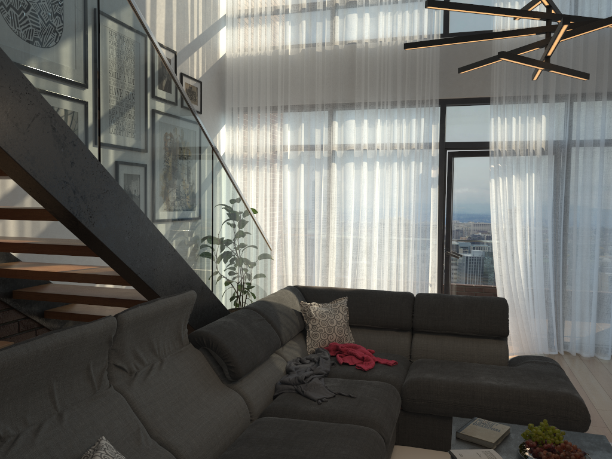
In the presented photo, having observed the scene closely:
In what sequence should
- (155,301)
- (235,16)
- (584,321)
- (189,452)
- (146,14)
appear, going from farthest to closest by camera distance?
(235,16) → (584,321) → (146,14) → (155,301) → (189,452)

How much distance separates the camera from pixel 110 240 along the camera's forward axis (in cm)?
225

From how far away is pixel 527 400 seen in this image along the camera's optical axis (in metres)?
2.89

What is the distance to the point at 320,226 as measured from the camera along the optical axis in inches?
221

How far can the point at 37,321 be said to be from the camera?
3.43 metres

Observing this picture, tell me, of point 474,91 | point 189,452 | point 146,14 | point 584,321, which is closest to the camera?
point 189,452

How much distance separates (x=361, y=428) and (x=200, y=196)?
5.11 ft

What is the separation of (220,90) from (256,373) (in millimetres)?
3853

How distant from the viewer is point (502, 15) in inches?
83.0

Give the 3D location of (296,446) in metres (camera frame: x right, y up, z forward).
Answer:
(-0.04, -0.91, 2.22)

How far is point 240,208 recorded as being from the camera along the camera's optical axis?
366cm

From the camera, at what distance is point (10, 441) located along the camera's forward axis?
1613 mm

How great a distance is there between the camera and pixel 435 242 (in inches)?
208

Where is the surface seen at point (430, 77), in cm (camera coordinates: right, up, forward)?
(122, 150, 523)

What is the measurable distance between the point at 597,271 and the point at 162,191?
413cm

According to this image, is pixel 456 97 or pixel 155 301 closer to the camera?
pixel 155 301

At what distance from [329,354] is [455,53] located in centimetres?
344

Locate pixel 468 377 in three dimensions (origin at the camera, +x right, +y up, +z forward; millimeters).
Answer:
(955, -871, 3120)

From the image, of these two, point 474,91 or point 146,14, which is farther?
point 474,91

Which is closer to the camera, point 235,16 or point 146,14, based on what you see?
point 146,14

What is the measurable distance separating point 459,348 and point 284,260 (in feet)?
8.57

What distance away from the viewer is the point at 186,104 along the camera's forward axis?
2913mm

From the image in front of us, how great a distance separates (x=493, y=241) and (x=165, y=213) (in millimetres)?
3425
